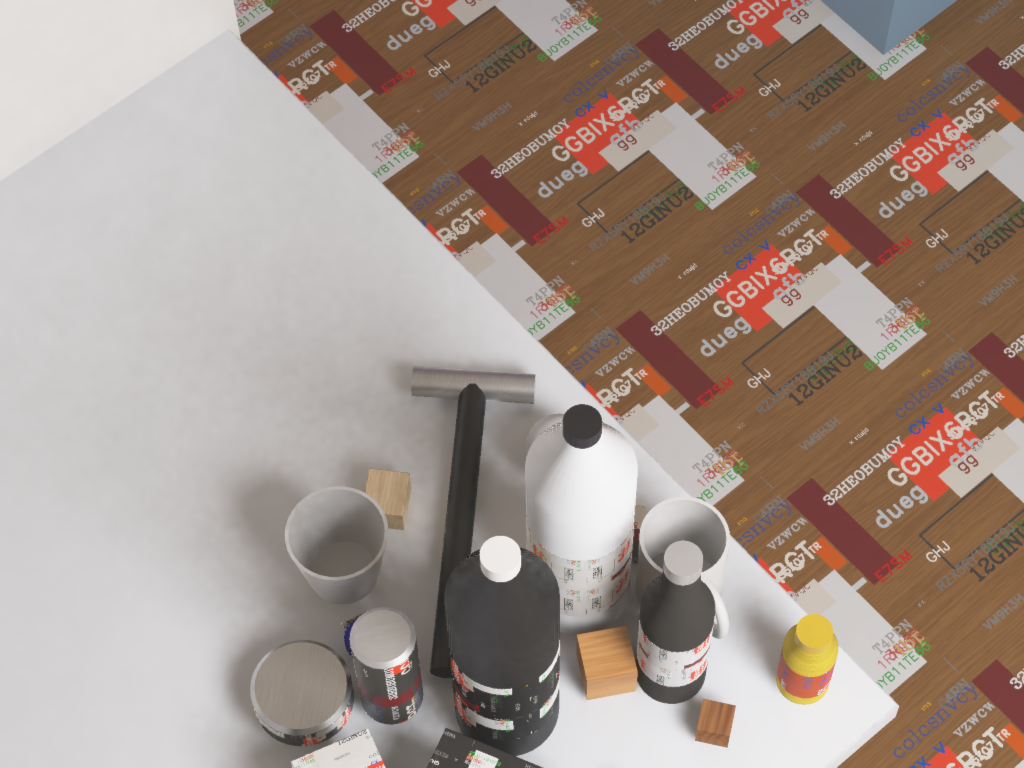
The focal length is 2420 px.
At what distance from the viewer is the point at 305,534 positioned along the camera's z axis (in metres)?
2.076

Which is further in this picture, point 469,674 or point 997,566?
point 997,566

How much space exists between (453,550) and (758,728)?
300 millimetres

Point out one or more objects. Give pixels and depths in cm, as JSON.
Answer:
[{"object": "hammer", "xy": [464, 466], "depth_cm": 212.5}, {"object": "bottle", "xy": [504, 646], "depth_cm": 181.7}]

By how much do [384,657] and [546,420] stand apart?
11.67 inches

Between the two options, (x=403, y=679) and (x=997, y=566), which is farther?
(x=997, y=566)

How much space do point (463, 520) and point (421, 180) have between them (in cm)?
115.3

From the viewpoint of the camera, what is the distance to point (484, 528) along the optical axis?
2.124m

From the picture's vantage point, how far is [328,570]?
2103 mm

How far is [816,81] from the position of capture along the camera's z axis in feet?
10.664

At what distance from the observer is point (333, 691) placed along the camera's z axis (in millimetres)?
2016

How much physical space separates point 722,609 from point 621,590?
92 millimetres

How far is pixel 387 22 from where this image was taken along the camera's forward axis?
330.8cm

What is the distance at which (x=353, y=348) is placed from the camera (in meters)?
2.212

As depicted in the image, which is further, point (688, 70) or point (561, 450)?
point (688, 70)

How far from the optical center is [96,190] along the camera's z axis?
7.541 ft

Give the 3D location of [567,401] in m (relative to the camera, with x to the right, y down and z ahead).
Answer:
(0.050, 0.016, 2.183)

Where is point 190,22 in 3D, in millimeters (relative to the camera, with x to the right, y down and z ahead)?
(-310, -348, 2335)
